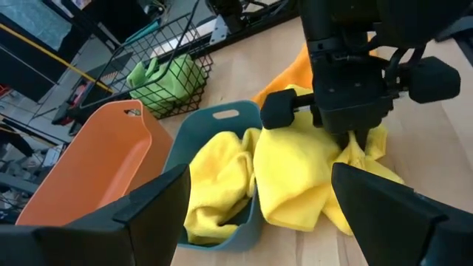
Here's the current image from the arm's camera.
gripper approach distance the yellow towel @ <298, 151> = 131 mm
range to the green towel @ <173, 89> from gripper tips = 438 mm
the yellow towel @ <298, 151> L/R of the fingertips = right
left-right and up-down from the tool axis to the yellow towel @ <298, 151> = right: 51 mm and down: 45 mm
